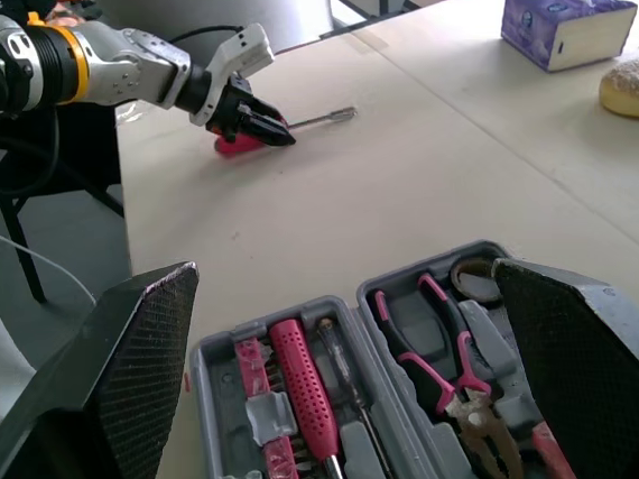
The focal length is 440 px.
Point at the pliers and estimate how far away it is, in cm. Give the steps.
Position in the image: (488, 440)
Edge pixels: (422, 408), (479, 379)
Span in pixels = √((479 - 422)² + (408 - 379)²) = 64 px
Physical span ≈ 3.9 cm
Distance = focal length · physical span / span in pixels = 440 · 3.9 / 64 = 26.8 cm
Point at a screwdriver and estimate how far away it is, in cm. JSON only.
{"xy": [325, 328], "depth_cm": 31.7}
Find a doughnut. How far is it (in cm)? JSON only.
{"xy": [632, 90], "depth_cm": 42.7}
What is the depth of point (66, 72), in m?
0.362
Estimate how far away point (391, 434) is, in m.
0.256
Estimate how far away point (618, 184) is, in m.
0.381
